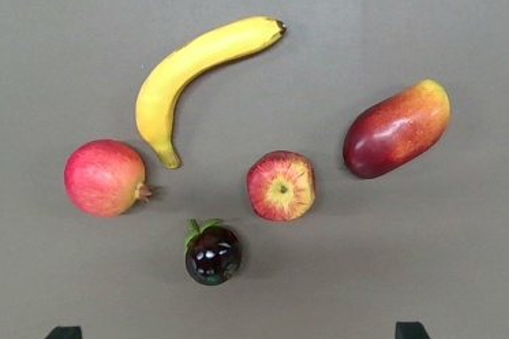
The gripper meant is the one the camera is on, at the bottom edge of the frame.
Q: Homework: in the wrist camera image, how far above or below the gripper axis is the banana at (193, 77)? (in centimetres) Format: JSON Positive means down.
A: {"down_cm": -8.8}
Q: Depth reading at the banana at (193, 77)? (in centimetres) Format: JSON
A: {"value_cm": 53.4}
Q: how far left-right is the banana at (193, 77) relative to the hand
(in centimetres) Format: JSON Use signs: + is right.
A: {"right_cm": -7.4}
